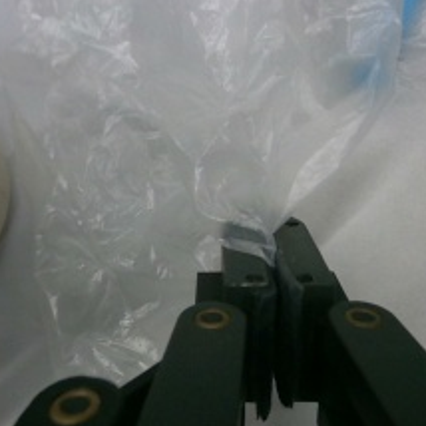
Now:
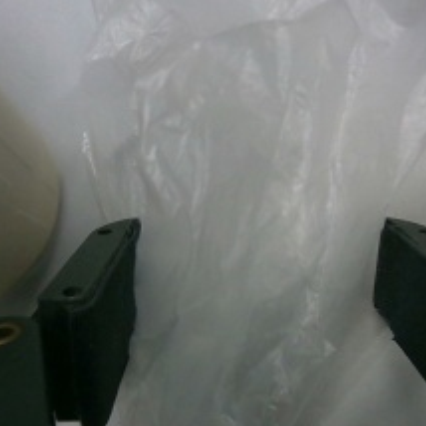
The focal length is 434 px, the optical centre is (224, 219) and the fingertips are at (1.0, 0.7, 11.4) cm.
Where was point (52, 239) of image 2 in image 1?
[0, 243]
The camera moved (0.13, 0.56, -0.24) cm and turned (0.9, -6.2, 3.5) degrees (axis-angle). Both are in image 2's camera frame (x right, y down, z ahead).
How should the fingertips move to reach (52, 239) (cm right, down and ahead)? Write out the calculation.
Match in image 1: (0, 243)
Lens distortion: small
With the camera's turn undone = (0, 243) rotated by (-0.9, 6.2, -3.5) degrees = (58, 260)
Shift in y = 260 - 239 = 21 px
Pixels from centre = 260 - 219 = 41 px
Depth = (focal length · move down - pixels from centre · move ahead) / shift = (434 · 0.56 - 41 · (-0.24)) / 21 = (243.04 - (-9.84)) / 21 = 252.88 / 21 = 12.0 cm
Right of the camera = (x - centre x) · depth / focal length = (52 - 224) · 12.0 / 434 = -4.8 cm
Down from the camera = (y - centre y) · depth / focal length = (239 - 219) · 12.0 / 434 = 0.6 cm
From the fingertips = (right, down, depth) - fingertips = (-4.8, 0.6, 12.0) - (1.0, 0.7, 11.4) = (-5.8, -0.1, 0.6) cm
Is that point where the fingertips would close? no
